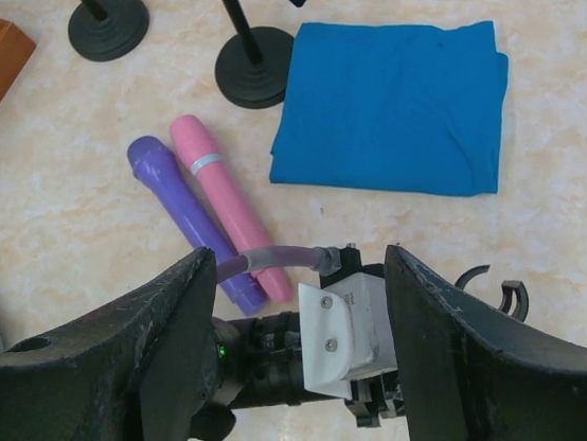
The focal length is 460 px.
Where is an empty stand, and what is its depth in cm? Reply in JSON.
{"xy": [109, 22], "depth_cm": 60.6}
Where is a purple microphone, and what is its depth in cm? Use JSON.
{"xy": [180, 208], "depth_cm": 48.3}
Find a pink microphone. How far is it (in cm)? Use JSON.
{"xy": [217, 187], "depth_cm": 48.6}
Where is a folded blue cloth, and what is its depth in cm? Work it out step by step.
Position in the image: (392, 107)
Edges: (286, 95), (501, 111)
Size in pixels = √((501 − 286)² + (111 − 95)²) = 216 px
Real size ≈ 23.5 cm
Distance = focal length × real size ÷ size in pixels = 460 × 23.5 ÷ 216 = 50.0 cm
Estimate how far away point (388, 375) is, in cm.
24.0
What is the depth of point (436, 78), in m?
0.513
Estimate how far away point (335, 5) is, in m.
0.591
